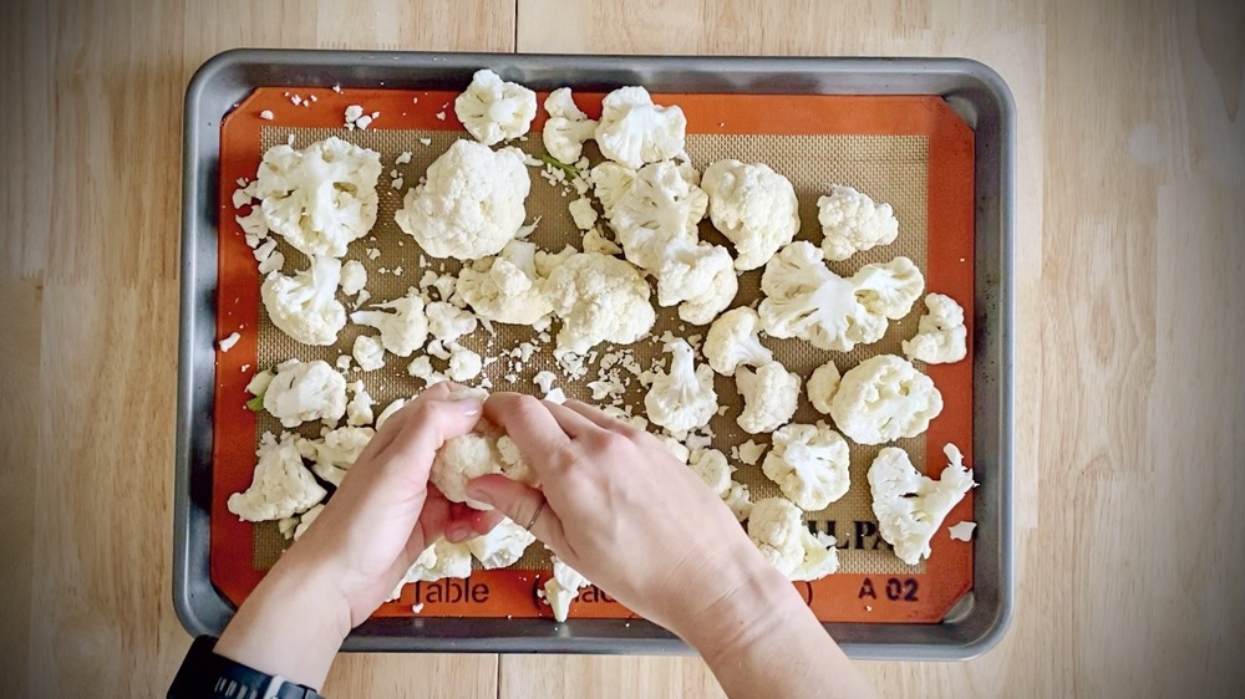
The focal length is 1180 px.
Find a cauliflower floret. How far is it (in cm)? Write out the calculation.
Pixel: (467, 202)
Edge pixels: (415, 239), (523, 162)
Size in pixels = √((523 - 415)² + (239 - 162)²) = 133 px
Actual size ≈ 7.1 cm
Distance = focal length · actual size / size in pixels = 1180 · 7.1 / 133 = 63.0 cm
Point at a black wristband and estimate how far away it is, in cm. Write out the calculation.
Pixel: (228, 678)
Edge pixels: (178, 669), (319, 695)
Size in pixels = √((319 - 178)² + (695 - 669)²) = 143 px
Actual size ≈ 6.3 cm
Distance = focal length · actual size / size in pixels = 1180 · 6.3 / 143 = 52.0 cm
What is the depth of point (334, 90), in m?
0.660
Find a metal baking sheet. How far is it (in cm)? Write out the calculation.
Pixel: (604, 76)
Edge pixels: (187, 287), (1009, 356)
Size in pixels = √((1009 - 187)² + (356 - 287)²) = 825 px
Actual size ≈ 46.0 cm
Distance = focal length · actual size / size in pixels = 1180 · 46.0 / 825 = 65.8 cm
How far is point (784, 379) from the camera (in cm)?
64.9
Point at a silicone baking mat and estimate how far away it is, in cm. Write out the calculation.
Pixel: (721, 124)
Edge pixels: (223, 317), (970, 317)
Size in pixels = 970 - 223 = 747 px
Actual size ≈ 42.2 cm
Distance = focal length · actual size / size in pixels = 1180 · 42.2 / 747 = 66.7 cm
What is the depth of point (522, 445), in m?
0.553
